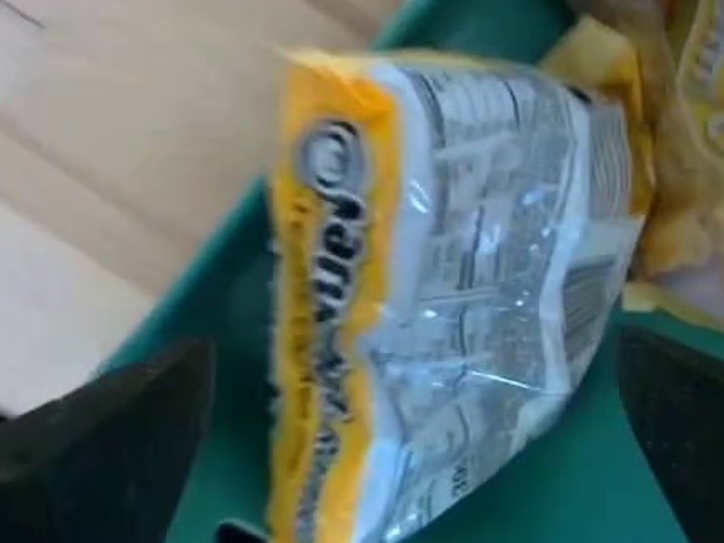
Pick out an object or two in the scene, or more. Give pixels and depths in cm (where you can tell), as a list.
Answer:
- yellow packet (431, 277)
- teal tray (250, 277): 17.9 cm

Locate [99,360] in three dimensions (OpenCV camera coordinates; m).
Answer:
(-0.090, 0.031, 0.188)

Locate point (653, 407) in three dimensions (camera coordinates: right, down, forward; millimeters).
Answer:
(51, 24, 95)

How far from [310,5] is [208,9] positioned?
0.028 m

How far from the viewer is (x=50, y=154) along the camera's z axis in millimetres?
161

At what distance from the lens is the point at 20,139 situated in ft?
0.523

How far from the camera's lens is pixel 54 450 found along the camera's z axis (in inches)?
2.42

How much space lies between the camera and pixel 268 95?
0.522 feet

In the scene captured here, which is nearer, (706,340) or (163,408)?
(163,408)

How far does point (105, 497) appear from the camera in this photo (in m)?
0.069

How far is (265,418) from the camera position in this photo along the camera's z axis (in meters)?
0.197

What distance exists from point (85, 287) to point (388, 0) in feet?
0.424

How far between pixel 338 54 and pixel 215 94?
0.038m

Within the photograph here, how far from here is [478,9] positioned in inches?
6.02

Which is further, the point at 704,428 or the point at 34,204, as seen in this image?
the point at 34,204

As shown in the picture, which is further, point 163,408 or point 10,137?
point 10,137

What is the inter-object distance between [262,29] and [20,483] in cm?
13.2

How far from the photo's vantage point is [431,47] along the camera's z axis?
155mm
